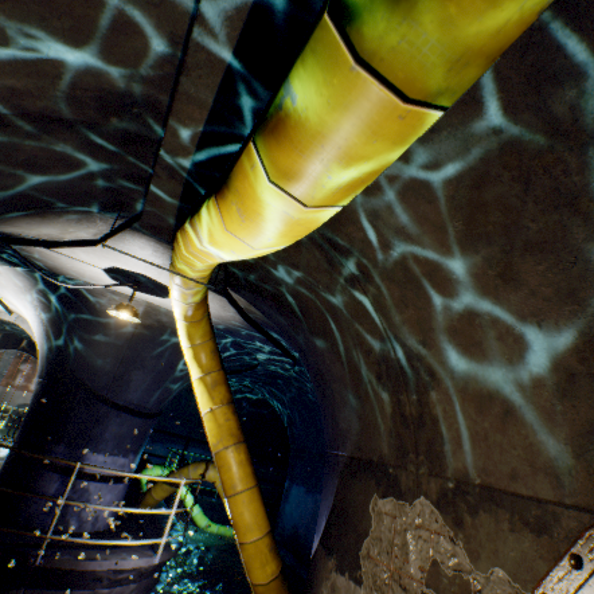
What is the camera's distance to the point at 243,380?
13.7 meters

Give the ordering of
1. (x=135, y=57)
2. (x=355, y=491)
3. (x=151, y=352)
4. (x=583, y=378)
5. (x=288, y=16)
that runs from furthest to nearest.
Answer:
(x=151, y=352) → (x=355, y=491) → (x=135, y=57) → (x=583, y=378) → (x=288, y=16)

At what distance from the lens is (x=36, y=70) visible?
233cm

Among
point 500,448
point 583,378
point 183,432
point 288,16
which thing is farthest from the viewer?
point 183,432

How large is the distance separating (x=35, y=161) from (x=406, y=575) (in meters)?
4.02

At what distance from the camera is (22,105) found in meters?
2.58

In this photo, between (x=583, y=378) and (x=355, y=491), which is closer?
(x=583, y=378)

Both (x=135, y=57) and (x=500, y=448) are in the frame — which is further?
(x=500, y=448)

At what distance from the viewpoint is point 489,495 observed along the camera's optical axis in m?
2.64

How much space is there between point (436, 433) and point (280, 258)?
6.61ft

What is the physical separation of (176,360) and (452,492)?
6535 mm

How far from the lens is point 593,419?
81.7 inches

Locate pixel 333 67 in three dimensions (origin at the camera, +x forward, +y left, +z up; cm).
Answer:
(102, -9, 55)

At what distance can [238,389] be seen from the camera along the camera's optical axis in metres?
16.4

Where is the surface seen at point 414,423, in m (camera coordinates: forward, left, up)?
(3.33, -0.93, -0.99)

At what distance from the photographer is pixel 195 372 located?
5524 millimetres

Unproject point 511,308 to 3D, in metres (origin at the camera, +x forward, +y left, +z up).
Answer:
(2.35, -1.21, -0.06)

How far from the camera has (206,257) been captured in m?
2.66

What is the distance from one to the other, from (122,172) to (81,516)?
686 centimetres

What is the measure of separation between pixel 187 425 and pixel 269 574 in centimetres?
1246

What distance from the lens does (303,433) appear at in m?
12.8

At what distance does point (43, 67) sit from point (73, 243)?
349cm
